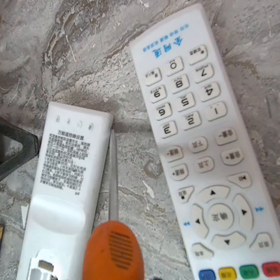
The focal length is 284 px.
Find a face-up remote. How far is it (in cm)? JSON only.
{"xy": [212, 171], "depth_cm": 15.1}
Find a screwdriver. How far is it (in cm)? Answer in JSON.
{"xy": [112, 245], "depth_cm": 10.3}
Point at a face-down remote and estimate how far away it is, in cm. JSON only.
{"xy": [63, 193], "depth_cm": 20.3}
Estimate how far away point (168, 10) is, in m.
0.195
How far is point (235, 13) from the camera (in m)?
0.171
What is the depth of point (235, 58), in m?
0.169
